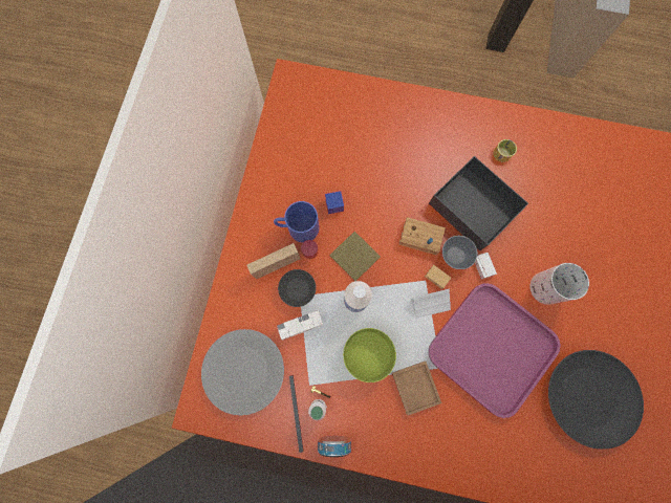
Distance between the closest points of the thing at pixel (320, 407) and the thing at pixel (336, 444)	48 millimeters
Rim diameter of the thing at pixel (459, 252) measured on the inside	94 millimeters
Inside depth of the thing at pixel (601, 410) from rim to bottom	29 millimeters
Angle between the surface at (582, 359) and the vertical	62 deg
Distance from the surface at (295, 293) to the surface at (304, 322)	96 millimeters
